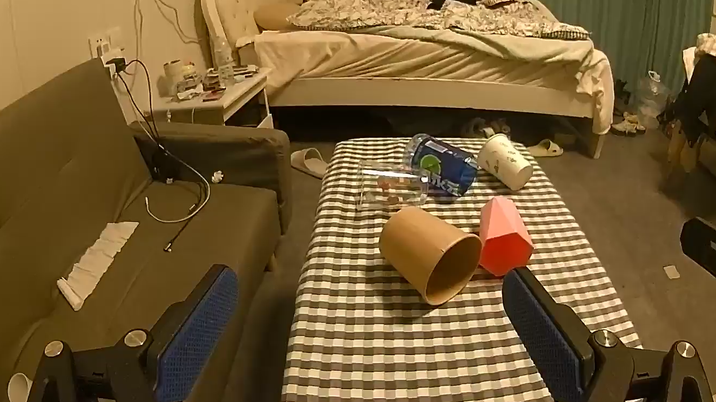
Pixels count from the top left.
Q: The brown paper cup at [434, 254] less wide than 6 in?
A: yes
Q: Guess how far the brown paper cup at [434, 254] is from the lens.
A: 12.1 in
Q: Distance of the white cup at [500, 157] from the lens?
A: 20.3 in
